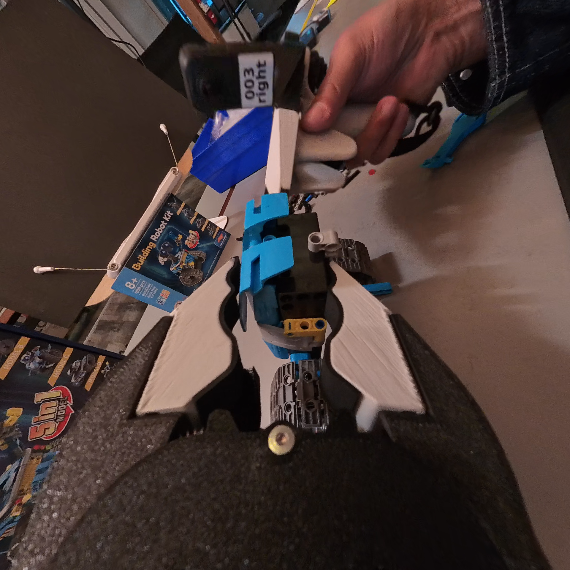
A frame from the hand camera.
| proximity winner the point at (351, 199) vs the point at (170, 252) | the point at (351, 199) |
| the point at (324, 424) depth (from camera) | 13.7 centimeters |
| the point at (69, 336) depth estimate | 301.4 centimeters |
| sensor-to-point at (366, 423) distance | 6.6 centimeters |
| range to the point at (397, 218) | 25.7 centimeters |
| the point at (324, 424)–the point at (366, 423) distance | 8.2 centimeters |
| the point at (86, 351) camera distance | 34.3 centimeters |
